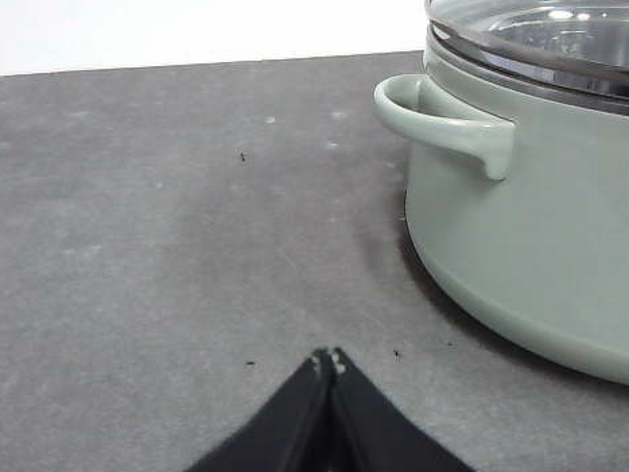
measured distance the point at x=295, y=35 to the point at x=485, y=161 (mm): 581
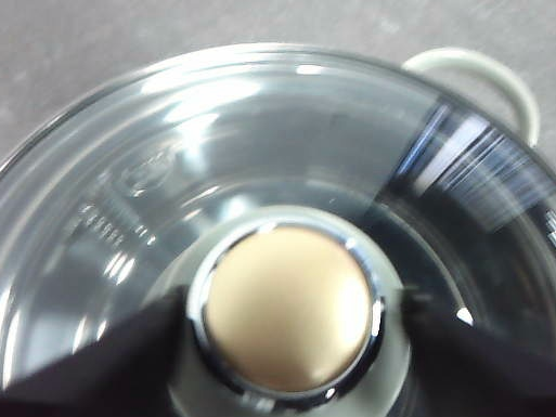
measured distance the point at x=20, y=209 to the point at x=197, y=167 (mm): 74
